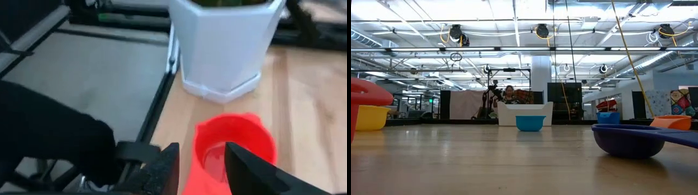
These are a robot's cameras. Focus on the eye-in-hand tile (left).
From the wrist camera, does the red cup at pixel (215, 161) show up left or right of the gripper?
right
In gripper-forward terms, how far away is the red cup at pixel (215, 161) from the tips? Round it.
12 centimetres
